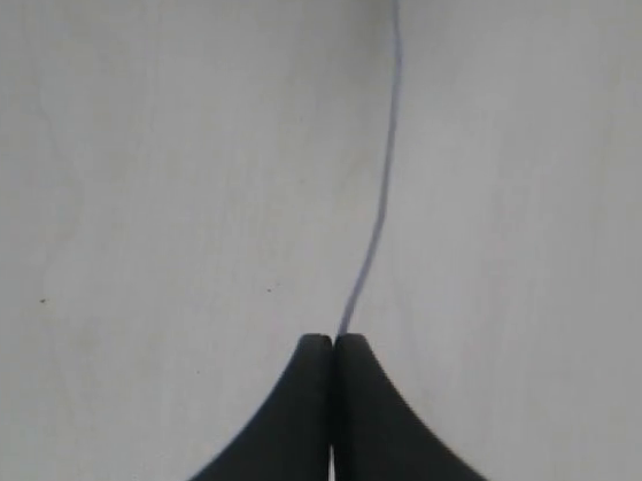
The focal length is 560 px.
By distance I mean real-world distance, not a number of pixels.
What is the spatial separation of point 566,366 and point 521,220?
5.1 cm

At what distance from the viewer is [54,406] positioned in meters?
0.165

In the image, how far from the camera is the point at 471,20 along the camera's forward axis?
16.3cm

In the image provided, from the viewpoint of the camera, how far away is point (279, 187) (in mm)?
164

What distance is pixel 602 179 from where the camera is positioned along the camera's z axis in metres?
0.177

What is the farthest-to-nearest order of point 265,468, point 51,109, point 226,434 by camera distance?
point 226,434
point 51,109
point 265,468

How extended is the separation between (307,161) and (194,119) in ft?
0.110

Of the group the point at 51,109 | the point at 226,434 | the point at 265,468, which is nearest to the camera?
the point at 265,468

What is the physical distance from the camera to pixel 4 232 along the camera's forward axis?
15.5cm

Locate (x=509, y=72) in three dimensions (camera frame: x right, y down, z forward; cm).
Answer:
(5.6, -5.0, 16.8)

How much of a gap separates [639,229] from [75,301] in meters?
0.173

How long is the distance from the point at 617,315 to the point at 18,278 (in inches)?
7.15

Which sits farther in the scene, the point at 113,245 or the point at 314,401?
the point at 113,245

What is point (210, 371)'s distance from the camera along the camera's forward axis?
0.557 feet

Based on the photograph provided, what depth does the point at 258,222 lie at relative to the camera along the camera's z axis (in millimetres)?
164

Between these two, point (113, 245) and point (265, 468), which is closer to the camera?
point (265, 468)

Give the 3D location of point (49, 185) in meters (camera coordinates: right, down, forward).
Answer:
(-0.073, -0.015, 0.154)

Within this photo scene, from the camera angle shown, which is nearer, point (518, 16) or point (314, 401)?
point (314, 401)

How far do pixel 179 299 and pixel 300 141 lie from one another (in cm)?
5.7

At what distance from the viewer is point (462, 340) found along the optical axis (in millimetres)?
180

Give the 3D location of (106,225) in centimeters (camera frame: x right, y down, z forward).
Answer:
(-5.9, -0.4, 15.8)

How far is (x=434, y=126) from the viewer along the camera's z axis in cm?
16.7

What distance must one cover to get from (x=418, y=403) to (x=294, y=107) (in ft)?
0.327
